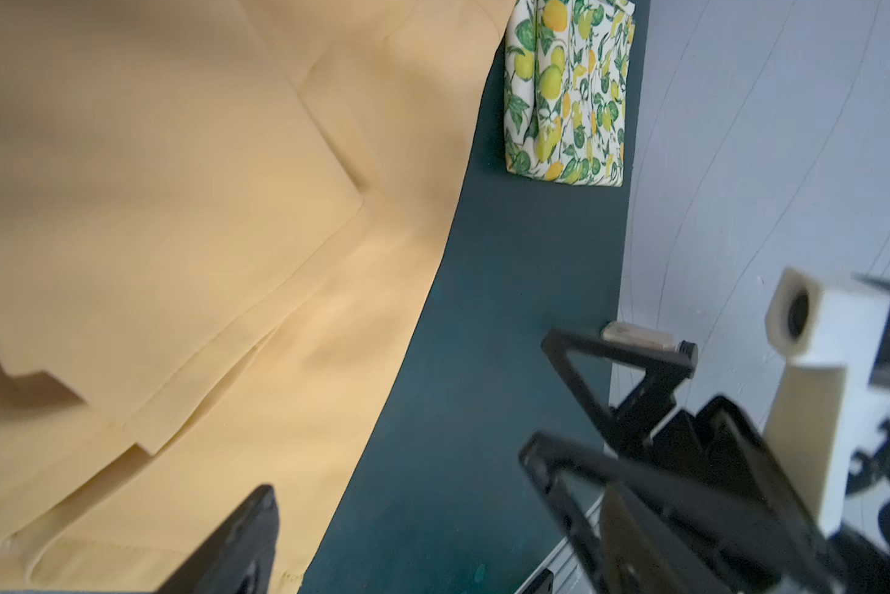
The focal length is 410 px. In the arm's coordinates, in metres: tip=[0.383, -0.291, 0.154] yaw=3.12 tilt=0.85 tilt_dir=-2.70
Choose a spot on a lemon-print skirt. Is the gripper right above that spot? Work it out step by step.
Lemon-print skirt: at (568, 68)
Where the gripper would land: (220, 370)
Error right in the picture ≈ 0.269 m
Error up in the picture ≈ 0.180 m
Picture right, in the arm's axes = (cos(yaw), sin(yaw)) = (cos(3.12), sin(3.12)) = (-1.000, 0.022)
Picture up, in the arm's axes = (-sin(yaw), cos(yaw)) = (-0.022, -1.000)
Move = error right × picture right + error up × picture up = 0.269 × (-1.000, 0.022) + 0.180 × (-0.022, -1.000) = (-0.273, -0.174) m
New position = tip + move = (0.383, -0.291) + (-0.273, -0.174) = (0.110, -0.465) m
Distance to move = √((-0.273)² + (-0.174)²) = 0.324 m
Lined up (within 0.02 m)? 0.324 ≥ 0.02, so no
